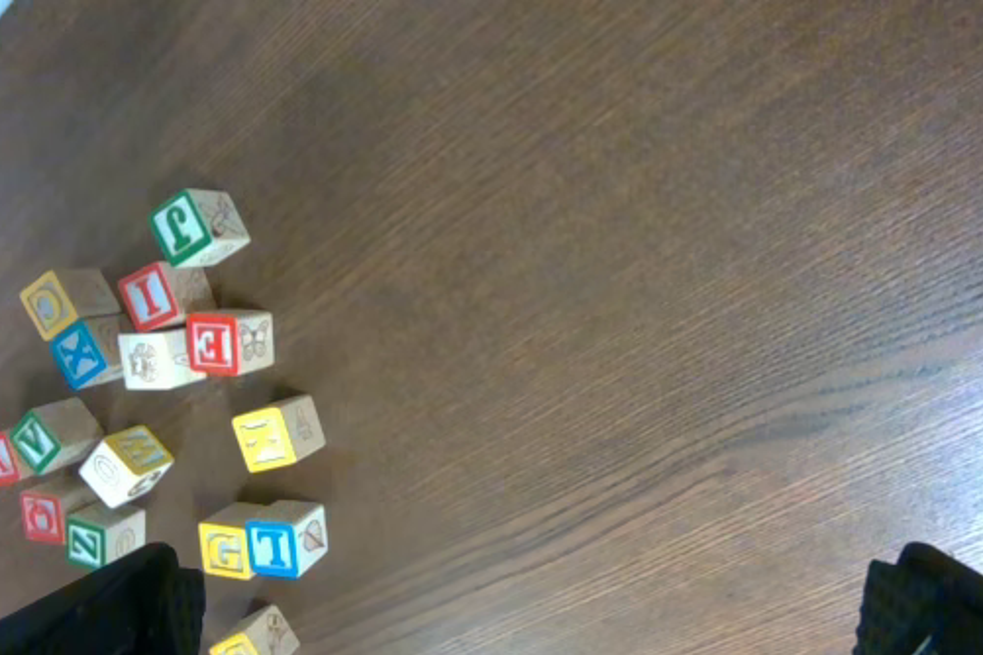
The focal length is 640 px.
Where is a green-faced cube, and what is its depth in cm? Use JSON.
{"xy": [197, 224], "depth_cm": 31.4}
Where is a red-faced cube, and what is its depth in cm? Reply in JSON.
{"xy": [232, 332], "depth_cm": 32.1}
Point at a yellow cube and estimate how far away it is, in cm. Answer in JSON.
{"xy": [279, 432], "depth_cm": 32.2}
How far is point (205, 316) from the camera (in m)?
0.323
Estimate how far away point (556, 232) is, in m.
0.300
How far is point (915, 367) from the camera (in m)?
0.269
